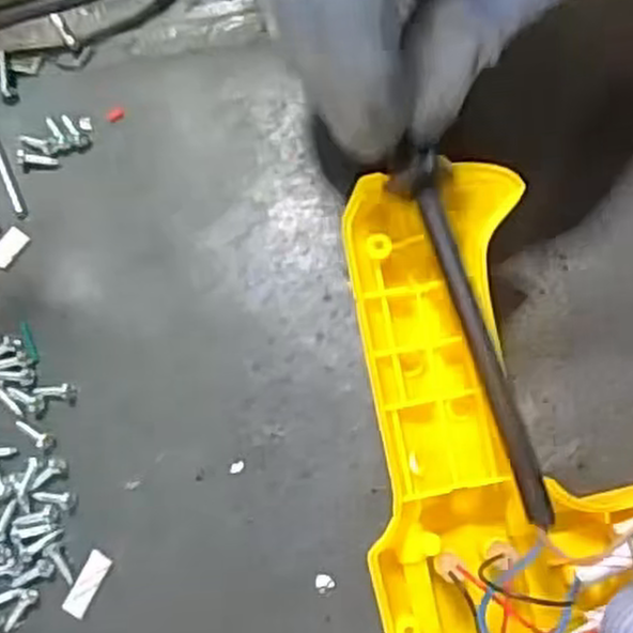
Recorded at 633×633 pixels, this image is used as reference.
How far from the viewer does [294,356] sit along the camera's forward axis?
0.915ft

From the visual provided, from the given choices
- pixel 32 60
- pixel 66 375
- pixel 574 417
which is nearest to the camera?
pixel 574 417

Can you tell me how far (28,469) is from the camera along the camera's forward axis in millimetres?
274

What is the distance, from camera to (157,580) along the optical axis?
0.263 m

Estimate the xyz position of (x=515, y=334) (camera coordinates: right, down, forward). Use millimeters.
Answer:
(65, 6, 266)

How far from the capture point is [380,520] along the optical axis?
258 millimetres

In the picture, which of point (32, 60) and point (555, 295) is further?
point (32, 60)

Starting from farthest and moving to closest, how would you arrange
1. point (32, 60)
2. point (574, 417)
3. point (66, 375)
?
point (32, 60)
point (66, 375)
point (574, 417)

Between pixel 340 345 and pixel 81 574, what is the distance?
0.356ft

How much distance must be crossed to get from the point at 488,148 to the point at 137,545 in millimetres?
173

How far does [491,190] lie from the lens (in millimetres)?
237

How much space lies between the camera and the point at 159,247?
29.3cm

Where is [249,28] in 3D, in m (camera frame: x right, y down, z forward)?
(-0.022, -0.101, 0.307)

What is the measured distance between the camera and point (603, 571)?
0.221 meters

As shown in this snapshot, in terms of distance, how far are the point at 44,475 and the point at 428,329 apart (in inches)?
5.20

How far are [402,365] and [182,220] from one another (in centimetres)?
10.1

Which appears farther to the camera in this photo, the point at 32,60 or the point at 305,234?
the point at 32,60

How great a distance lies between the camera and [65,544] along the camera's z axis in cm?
26.8

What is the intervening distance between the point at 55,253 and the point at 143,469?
0.265 ft

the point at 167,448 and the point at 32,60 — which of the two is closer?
the point at 167,448

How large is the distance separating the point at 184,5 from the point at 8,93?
6.9 cm

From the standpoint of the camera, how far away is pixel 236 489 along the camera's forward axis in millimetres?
268

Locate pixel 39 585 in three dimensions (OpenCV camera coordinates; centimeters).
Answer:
(-8.6, 8.4, 26.6)
